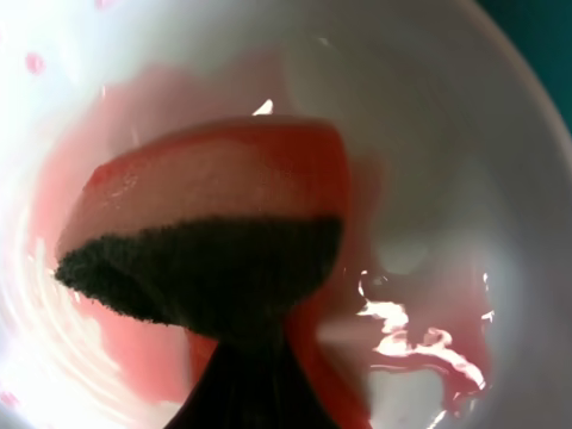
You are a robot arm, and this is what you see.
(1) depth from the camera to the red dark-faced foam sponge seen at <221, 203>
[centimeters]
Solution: 8.7 cm
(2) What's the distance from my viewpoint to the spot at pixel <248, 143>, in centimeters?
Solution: 8.7 cm
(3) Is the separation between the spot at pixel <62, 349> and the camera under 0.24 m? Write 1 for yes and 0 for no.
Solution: 1
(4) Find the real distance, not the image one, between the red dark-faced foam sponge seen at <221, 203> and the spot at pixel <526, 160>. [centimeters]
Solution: 6.4 cm
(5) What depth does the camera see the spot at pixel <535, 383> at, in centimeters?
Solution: 10.0 cm
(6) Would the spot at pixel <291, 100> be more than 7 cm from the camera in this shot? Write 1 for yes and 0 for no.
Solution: 1
